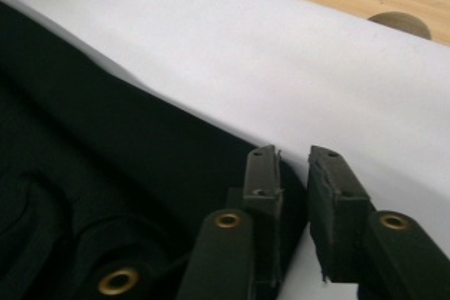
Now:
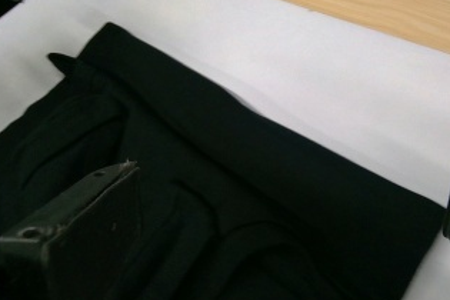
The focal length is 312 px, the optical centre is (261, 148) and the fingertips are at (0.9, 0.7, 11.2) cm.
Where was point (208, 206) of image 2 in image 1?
[60, 202]
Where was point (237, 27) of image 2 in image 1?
out of view
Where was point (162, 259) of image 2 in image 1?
[10, 266]
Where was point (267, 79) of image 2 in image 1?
[159, 48]
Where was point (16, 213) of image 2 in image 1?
out of view
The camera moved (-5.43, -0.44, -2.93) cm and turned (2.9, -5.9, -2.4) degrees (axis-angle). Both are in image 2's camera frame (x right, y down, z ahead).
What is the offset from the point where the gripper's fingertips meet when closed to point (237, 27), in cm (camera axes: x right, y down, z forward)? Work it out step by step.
Same point in image 1: out of view, so can't triangulate
Estimated depth ≈ 29.9 cm
Right of the camera = (x - centre x) · depth / focal length = (237 - 261) · 29.9 / 312 = -2.3 cm
Down from the camera = (y - centre y) · depth / focal length = (27 - 148) · 29.9 / 312 = -11.6 cm
Offset = (right, down, depth) - fingertips = (-2.3, -11.6, 29.9) - (0.9, 0.7, 11.2) = (-3.2, -12.3, 18.7) cm
Would the fingertips close on that exact spot? no
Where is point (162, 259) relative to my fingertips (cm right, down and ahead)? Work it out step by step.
Same point in image 1: (10, 266)
Lens distortion: small
With the camera's turn undone = (10, 266) rotated by (-2.9, 5.9, 2.4) degrees = (50, 265)
Parallax in x = 50 - 162 = -112 px
Pixels from centre = 50 - 261 = -211 px
Depth = (focal length · move right - pixels from centre · move ahead) / parallax = (312 · (-5.43) - (-211) · (-2.93)) / (-112) = (-1694.16 - 618.23) / (-112) = -2312.39 / (-112) = 20.6 cm
Right of the camera = (x - centre x) · depth / focal length = (162 - 261) · 20.6 / 312 = -6.5 cm
Down from the camera = (y - centre y) · depth / focal length = (259 - 148) · 20.6 / 312 = 7.3 cm
Offset = (right, down, depth) - fingertips = (-6.5, 7.3, 20.6) - (0.9, 0.7, 11.2) = (-7.4, 6.6, 9.4) cm
Would the fingertips close on that exact spot? no
